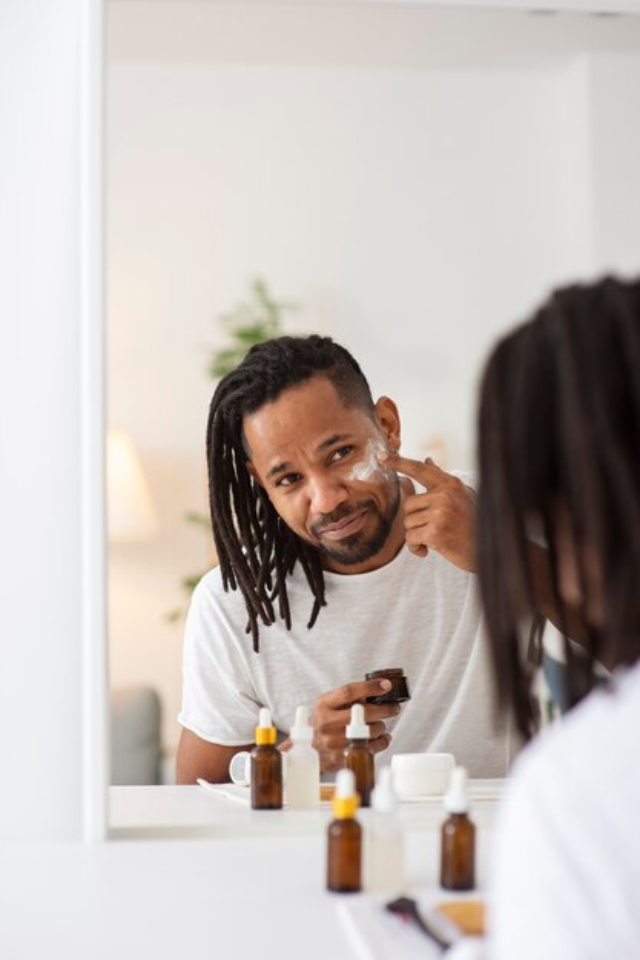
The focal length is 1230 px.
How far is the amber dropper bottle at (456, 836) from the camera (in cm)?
119.0
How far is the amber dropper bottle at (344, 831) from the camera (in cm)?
117.2
